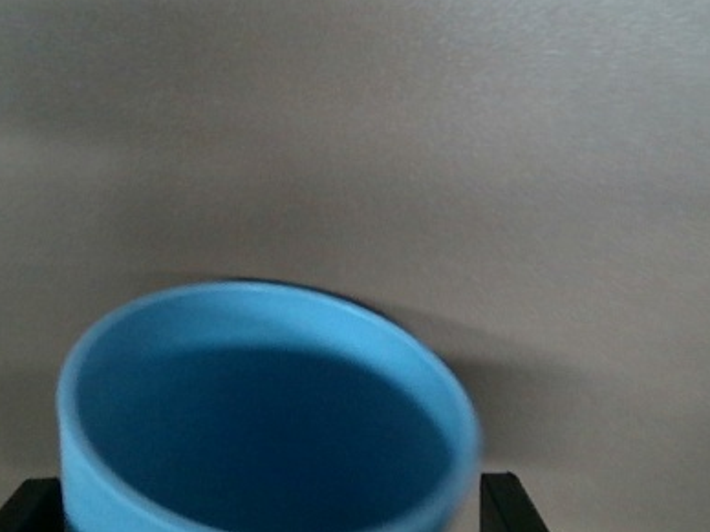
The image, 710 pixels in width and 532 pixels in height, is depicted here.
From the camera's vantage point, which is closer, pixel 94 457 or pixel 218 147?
pixel 94 457

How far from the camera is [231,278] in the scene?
16.6cm

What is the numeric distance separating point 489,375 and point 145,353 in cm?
8.2

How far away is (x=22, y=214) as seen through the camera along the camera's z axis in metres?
0.161

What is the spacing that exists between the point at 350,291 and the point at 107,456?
0.213 feet

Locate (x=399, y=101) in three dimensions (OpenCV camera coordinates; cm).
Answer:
(0.9, -3.5, 15.2)

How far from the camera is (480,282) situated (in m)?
0.166

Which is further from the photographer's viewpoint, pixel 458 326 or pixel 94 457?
pixel 458 326

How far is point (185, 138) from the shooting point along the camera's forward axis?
0.154 meters

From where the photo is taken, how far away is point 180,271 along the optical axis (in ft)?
0.543

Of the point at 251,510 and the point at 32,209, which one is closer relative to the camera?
the point at 32,209

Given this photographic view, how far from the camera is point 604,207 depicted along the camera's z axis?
6.30 inches

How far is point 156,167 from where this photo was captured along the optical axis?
15.7 centimetres

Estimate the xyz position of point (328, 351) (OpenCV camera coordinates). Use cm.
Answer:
(-0.6, 2.0, 16.9)

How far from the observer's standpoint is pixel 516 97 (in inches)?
5.96

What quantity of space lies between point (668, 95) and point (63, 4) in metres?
0.130

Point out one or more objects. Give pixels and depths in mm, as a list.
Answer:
- light-blue cup [269,481]: 180 mm

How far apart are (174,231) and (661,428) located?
0.421 ft
